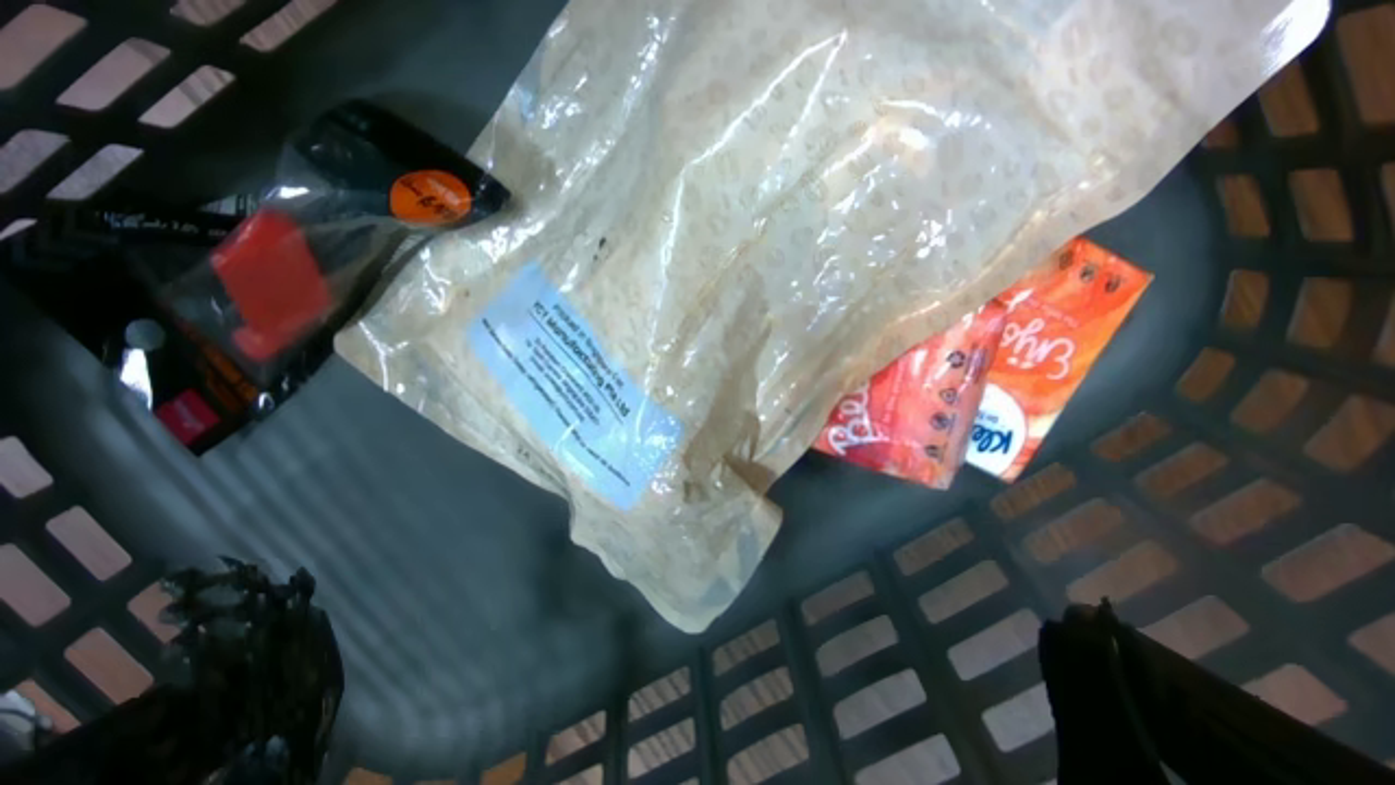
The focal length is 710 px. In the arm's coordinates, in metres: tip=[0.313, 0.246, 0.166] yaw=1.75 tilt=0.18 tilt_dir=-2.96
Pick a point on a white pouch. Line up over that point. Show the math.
White pouch: pixel (796, 171)
Spot straight below the gripper: (697, 420)
Error right in the picture ≈ 0.025 m
Error up in the picture ≈ 0.064 m
Picture right, in the arm's axes = (cos(yaw), sin(yaw)) = (cos(1.75), sin(1.75)) = (-0.178, 0.984)
Picture up, in the arm's axes = (-sin(yaw), cos(yaw)) = (-0.984, -0.178)
Move = error right × picture right + error up × picture up = 0.025 × (-0.178, 0.984) + 0.064 × (-0.984, -0.178) = (-0.067, 0.013) m
Goal = tip + move = (0.313, 0.246) + (-0.067, 0.013) = (0.246, 0.259) m
Distance to move = √((-0.067)² + 0.013²) = 0.068 m
Lined up to begin with (within 0.02 m)? 0.068 ≥ 0.02, so no
